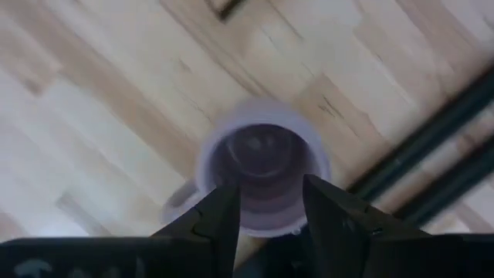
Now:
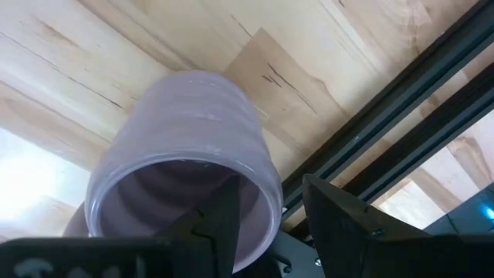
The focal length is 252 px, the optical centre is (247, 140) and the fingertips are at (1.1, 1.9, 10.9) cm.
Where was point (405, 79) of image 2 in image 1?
[437, 119]
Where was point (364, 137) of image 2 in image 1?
[405, 162]
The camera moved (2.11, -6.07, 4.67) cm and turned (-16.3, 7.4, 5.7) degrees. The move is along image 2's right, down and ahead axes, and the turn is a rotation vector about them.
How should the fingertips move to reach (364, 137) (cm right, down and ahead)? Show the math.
Same point in image 1: (405, 162)
Lens distortion: small
Corrected for the turn = (405, 162) rotated by (16.3, -7.4, -5.7) degrees = (364, 77)
Shift in y = 77 − 137 = -60 px
Pixels from centre = 77 − 140 = -63 px
Depth = (focal length × move down − pixels from centre × move ahead) ÷ shift = (252 × (-6.07) − (-63) × 4.67) ÷ (-60) = (-1529.64 − (-294.21)) ÷ (-60) = -1235.43 ÷ (-60) = 20.6 cm
Right of the camera = (x − centre x) × depth ÷ focal length = (364 − 247) × 20.6 ÷ 252 = 9.6 cm
Down from the camera = (y − centre y) × depth ÷ focal length = (137 − 140) × 20.6 ÷ 252 = -0.2 cm
From the fingertips = (right, down, depth) − fingertips = (9.6, -0.2, 20.6) − (1.1, 1.9, 10.9) = (8.5, -2.1, 9.7) cm
Is that point where the fingertips would close? no
